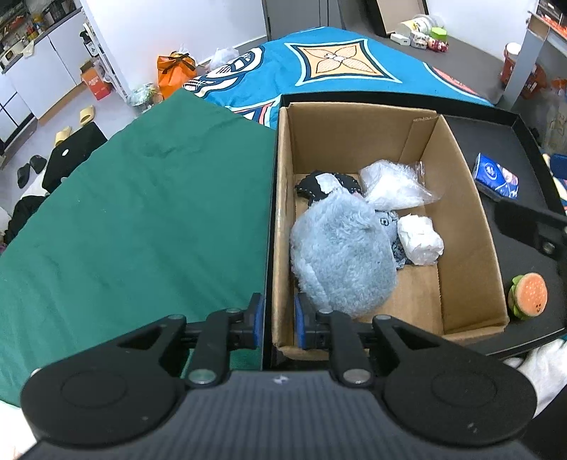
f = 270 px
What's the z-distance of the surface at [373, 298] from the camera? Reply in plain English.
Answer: The surface at [373, 298] appears at a camera distance of 0.145 meters.
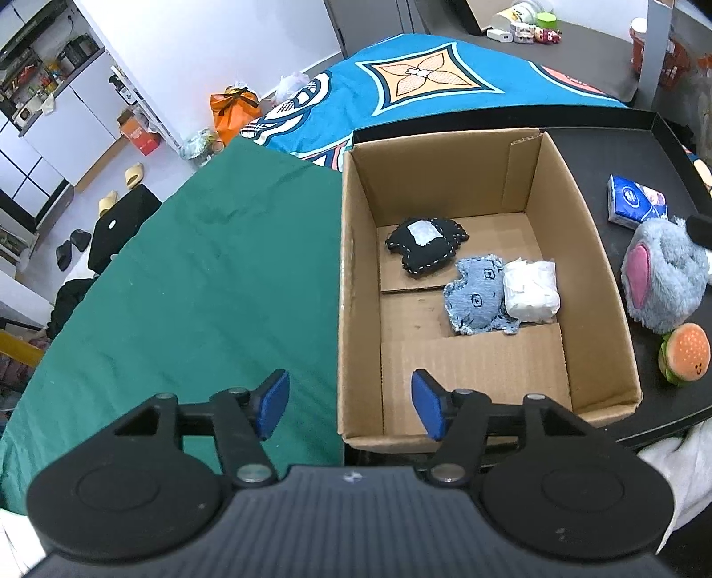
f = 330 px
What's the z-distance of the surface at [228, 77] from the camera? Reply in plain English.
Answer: The surface at [228, 77] appears at a camera distance of 1.034 meters.
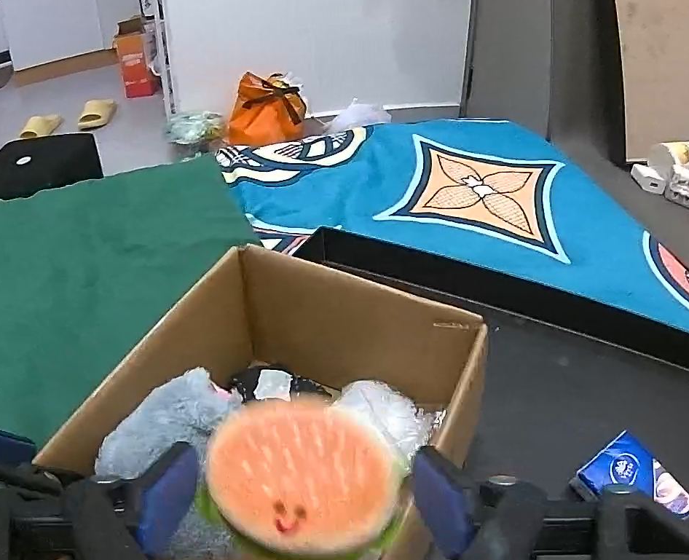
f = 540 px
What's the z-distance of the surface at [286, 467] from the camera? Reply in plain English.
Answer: The surface at [286, 467] appears at a camera distance of 0.116 meters.
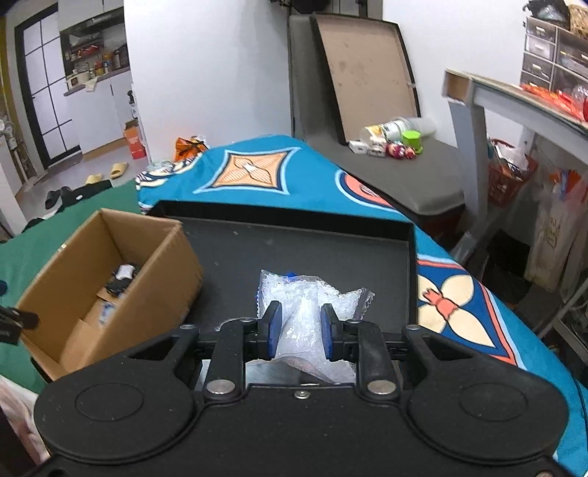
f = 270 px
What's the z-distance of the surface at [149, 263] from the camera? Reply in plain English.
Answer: The surface at [149, 263] appears at a camera distance of 0.202 meters.
